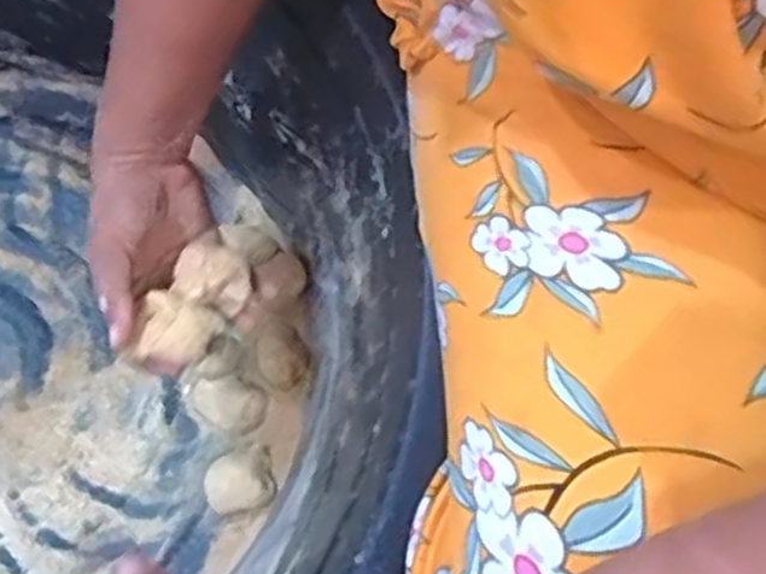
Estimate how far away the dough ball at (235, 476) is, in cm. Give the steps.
Edges: (203, 489), (272, 473)
Real size ≈ 5.4 cm
Size in pixels = √((272 - 203)² + (489 - 473)²) = 71 px
Focal length ≈ 880 px
Depth = focal length · real size / size in pixels = 880 · 5.4 / 71 = 66.9 cm
